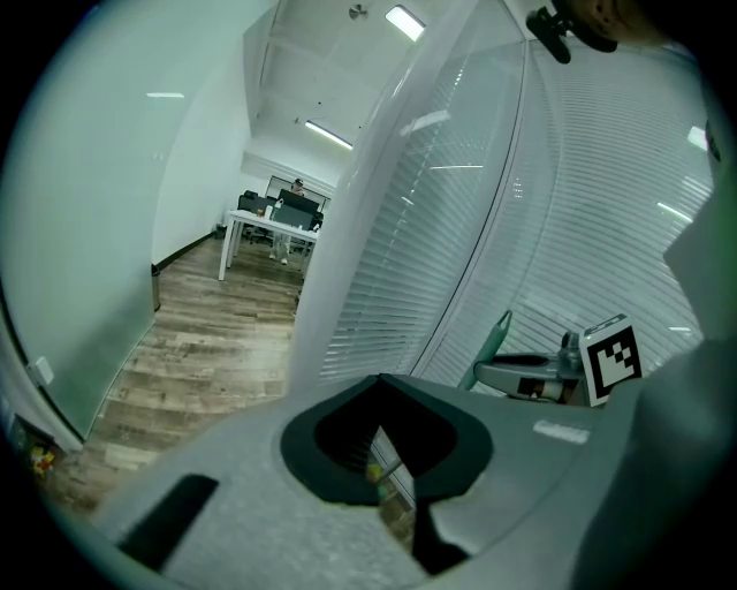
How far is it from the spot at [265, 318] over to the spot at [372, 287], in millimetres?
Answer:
1388
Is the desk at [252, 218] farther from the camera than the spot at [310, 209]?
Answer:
No
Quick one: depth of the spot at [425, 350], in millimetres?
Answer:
601
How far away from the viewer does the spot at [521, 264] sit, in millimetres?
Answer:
440
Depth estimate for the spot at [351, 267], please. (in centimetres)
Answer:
29.4
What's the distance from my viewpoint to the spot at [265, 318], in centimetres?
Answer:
135.3
